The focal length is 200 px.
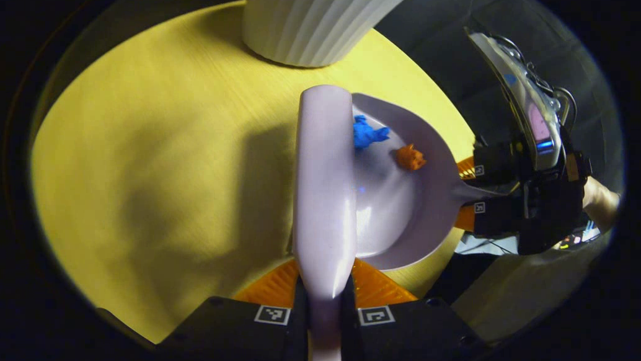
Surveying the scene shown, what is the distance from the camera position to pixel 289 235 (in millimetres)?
178

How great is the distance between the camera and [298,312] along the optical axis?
2.86 inches

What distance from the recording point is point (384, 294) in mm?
85

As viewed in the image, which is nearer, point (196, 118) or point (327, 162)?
point (327, 162)

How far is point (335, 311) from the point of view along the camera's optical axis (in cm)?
8.8

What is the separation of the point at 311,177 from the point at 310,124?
0.034m

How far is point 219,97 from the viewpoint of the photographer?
0.174 m

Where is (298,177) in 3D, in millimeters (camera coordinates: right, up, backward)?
(-12, 2, -105)

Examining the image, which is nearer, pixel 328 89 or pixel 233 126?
pixel 328 89

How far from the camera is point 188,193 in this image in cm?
15.4

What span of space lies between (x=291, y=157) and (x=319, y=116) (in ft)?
0.281

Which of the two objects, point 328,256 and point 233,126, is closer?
point 328,256

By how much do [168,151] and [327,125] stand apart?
15.8 centimetres

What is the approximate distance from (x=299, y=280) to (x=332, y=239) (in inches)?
1.44

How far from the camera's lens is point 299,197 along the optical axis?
102mm

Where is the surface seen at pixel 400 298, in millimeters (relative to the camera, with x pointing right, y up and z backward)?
(41, -70, -79)

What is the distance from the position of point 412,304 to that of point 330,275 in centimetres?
4.5

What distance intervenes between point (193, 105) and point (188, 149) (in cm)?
5.7

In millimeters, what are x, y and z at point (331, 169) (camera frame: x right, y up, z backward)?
(6, 6, -103)

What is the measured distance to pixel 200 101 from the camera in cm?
16.7

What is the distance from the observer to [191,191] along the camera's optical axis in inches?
6.10
